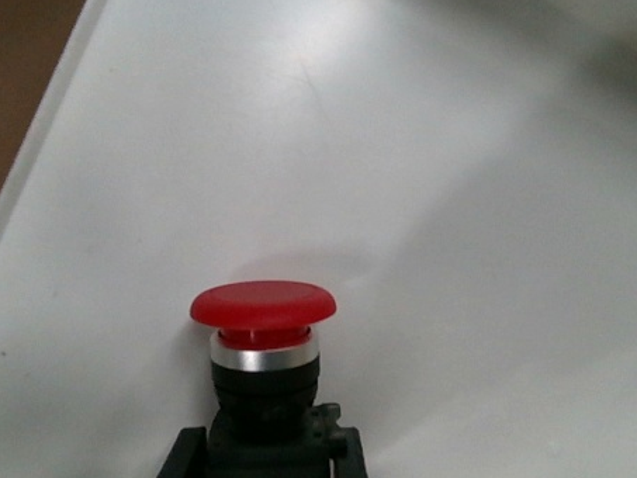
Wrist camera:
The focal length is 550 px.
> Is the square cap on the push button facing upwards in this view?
The cap of the push button is round rather than square, and it does face upwards in this view.
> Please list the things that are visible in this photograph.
A red mushroom-style push button with a silver ring and black base, black gripper jaws, and a pale surface.
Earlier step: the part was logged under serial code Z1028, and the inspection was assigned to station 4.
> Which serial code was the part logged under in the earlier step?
The part was logged under serial code Z1028.
> Between the button seen at <262, 326> and the surface at <324, 179>, what's closest to the camera?
button seen at <262, 326>
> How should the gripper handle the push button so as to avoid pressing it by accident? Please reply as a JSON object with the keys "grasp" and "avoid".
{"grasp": "Hold the body below the metal ring with gentle, even pressure.", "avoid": "Do not push down on the cap."}
